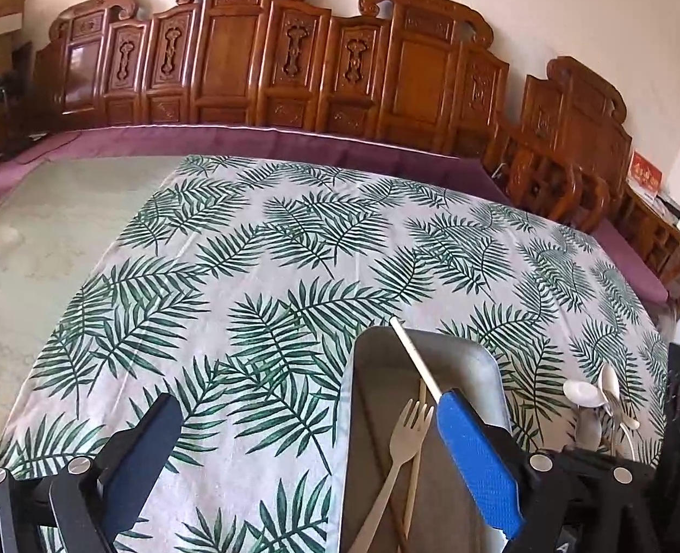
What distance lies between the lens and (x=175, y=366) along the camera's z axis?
0.246 meters

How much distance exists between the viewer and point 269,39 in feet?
3.185

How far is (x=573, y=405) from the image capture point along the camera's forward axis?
0.285 m

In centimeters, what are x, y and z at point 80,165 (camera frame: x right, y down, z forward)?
(-52.8, -24.6, 51.1)

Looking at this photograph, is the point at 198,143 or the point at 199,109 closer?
the point at 198,143

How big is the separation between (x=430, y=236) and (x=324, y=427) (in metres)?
0.328

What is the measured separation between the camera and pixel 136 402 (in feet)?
0.700

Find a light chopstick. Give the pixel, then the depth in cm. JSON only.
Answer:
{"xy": [409, 502], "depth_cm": 19.6}

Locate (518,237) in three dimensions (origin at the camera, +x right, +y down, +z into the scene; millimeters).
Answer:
(325, -74, 544)

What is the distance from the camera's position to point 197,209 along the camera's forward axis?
42.7 cm

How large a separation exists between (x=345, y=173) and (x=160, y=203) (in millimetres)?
323

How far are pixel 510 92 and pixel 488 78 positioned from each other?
13.2 centimetres

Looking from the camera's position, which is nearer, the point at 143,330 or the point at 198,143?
the point at 143,330

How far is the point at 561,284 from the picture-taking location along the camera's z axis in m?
0.464

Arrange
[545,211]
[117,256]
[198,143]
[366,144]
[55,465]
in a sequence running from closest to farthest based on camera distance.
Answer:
[55,465]
[117,256]
[545,211]
[198,143]
[366,144]

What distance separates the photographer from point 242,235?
396mm

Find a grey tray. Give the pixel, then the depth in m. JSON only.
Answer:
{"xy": [490, 367], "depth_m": 0.244}

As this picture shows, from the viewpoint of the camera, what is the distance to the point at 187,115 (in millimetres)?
1078

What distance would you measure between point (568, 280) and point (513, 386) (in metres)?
0.303
